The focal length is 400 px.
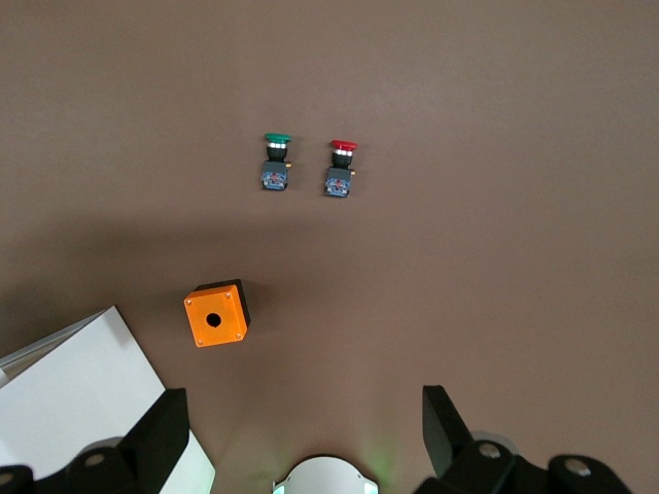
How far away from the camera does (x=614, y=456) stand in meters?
0.71

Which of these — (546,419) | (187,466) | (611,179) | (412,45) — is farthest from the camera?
(546,419)

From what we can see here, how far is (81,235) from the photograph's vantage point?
0.62 meters

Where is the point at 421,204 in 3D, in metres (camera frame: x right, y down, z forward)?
(0.136, -0.067, 0.602)

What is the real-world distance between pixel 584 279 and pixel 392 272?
1.007ft

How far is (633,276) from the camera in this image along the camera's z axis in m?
0.63

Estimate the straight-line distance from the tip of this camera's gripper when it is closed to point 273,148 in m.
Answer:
0.45

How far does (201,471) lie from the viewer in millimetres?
672

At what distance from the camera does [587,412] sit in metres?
0.69

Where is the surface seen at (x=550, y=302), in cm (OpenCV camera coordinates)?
(35.3, 8.6, 64.0)

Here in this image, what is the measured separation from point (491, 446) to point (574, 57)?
0.62m

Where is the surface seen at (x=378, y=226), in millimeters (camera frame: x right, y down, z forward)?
(71, -33, 611)

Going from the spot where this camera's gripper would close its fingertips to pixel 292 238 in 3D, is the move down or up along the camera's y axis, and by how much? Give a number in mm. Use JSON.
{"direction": "up", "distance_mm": 76}

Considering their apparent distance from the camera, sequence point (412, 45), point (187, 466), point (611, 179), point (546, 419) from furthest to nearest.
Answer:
point (546, 419), point (187, 466), point (611, 179), point (412, 45)

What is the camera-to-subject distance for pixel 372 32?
1.785ft

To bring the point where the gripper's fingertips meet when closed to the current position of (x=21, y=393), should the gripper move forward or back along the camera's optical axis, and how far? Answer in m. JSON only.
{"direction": "forward", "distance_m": 0.259}

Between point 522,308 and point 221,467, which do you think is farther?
point 221,467

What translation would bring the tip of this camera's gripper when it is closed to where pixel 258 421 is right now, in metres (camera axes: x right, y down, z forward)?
(-0.117, 0.244, 0.534)

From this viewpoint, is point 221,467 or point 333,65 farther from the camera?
point 221,467

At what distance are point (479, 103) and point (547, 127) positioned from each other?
0.11 meters

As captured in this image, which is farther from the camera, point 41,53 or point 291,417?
point 291,417

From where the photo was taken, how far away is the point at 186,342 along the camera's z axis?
0.66 meters

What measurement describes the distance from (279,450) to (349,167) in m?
0.51

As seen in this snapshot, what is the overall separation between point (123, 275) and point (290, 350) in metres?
0.30

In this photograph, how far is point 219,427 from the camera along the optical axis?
0.70 metres

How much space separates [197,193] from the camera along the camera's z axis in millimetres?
601

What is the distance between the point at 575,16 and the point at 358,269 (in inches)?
18.17
